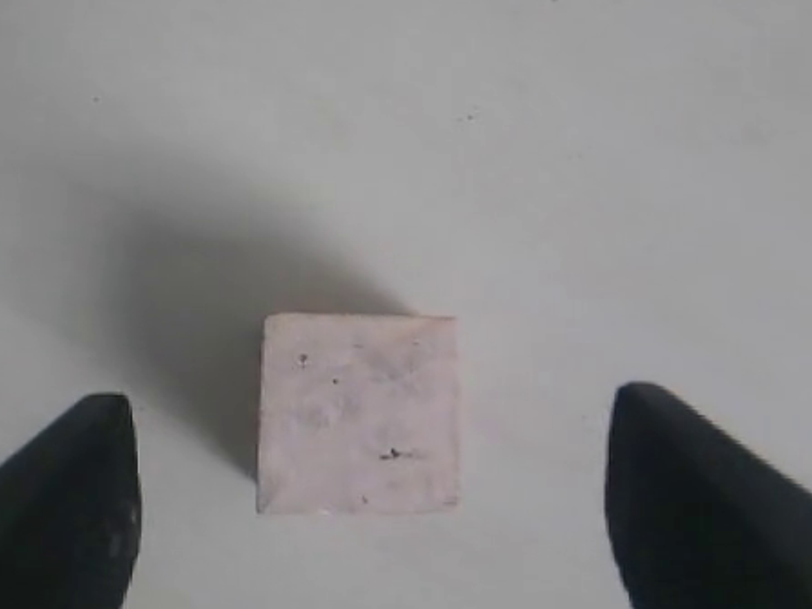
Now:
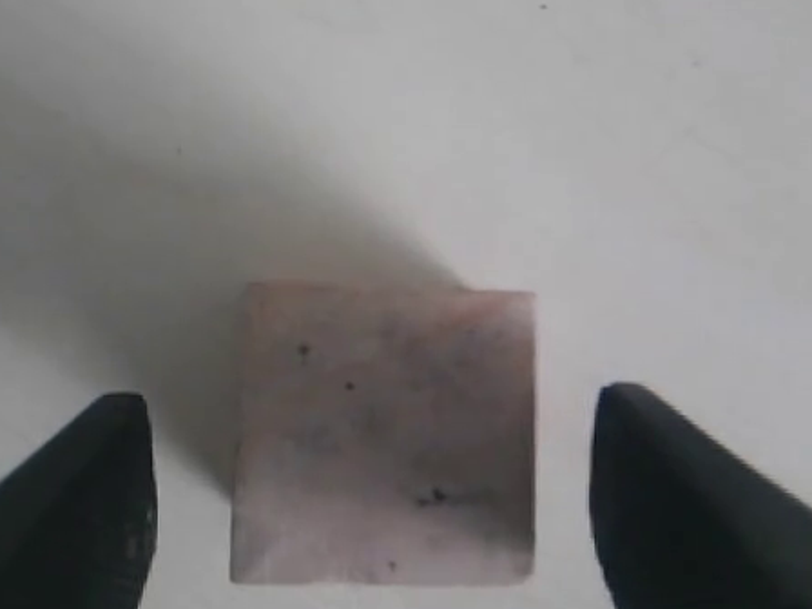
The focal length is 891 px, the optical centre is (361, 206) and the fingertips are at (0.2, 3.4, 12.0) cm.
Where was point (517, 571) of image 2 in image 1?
[448, 503]
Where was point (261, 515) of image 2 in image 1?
[275, 468]
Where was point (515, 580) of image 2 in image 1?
[447, 509]
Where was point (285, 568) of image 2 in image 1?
[292, 503]
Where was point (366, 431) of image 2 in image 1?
[345, 412]
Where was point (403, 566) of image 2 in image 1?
[372, 501]
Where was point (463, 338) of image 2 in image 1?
[410, 348]
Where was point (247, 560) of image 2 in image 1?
[267, 499]
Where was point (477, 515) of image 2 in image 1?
[421, 466]
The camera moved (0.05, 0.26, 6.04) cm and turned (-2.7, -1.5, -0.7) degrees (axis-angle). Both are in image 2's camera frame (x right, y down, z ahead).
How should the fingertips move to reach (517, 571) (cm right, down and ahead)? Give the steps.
In image 1: (448, 503)
Lens distortion: small
With the camera's turn undone = (448, 503) rotated by (2.7, 1.5, 0.7) degrees = (467, 459)
Shift in y = 459 - 571 = -112 px
Pixels from centre = 459 - 206 = 253 px
Depth = (focal length × move down - pixels from centre × move ahead) / shift = (891 × 0.26 - 253 × 6.04) / (-112) = (231.66 - 1528.12) / (-112) = -1296.46 / (-112) = 11.6 cm
Right of the camera = (x - centre x) × depth / focal length = (517 - 361) × 11.6 / 891 = 2.0 cm
Down from the camera = (y - centre y) × depth / focal length = (571 - 206) × 11.6 / 891 = 4.8 cm
From the fingertips = (right, down, depth) - fingertips = (2.0, 4.8, 11.6) - (0.2, 3.4, 12.0) = (1.8, 1.4, -0.4) cm
Between the fingers? maybe
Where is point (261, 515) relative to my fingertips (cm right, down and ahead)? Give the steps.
In image 1: (275, 468)
Lens distortion: small
With the camera's turn undone = (275, 468) rotated by (2.7, 1.5, 0.7) degrees = (297, 422)
Shift in y = 422 - 515 = -93 px
Pixels from centre = 422 - 206 = 216 px
Depth = (focal length × move down - pixels from centre × move ahead) / shift = (891 × 0.26 - 216 × 6.04) / (-93) = (231.66 - 1304.64) / (-93) = -1072.98 / (-93) = 11.5 cm
Right of the camera = (x - centre x) × depth / focal length = (261 - 361) × 11.5 / 891 = -1.3 cm
Down from the camera = (y - centre y) × depth / focal length = (515 - 206) × 11.5 / 891 = 4.0 cm
From the fingertips = (right, down, depth) - fingertips = (-1.3, 4.0, 11.5) - (0.2, 3.4, 12.0) = (-1.5, 0.6, -0.5) cm
Between the fingers? yes
